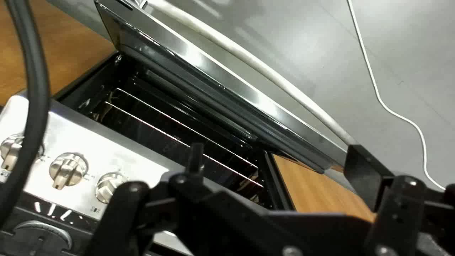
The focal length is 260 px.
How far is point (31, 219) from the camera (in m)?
0.416
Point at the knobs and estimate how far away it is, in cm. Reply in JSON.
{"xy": [68, 168], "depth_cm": 39.3}
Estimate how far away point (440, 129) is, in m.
1.563
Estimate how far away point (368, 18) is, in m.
1.260
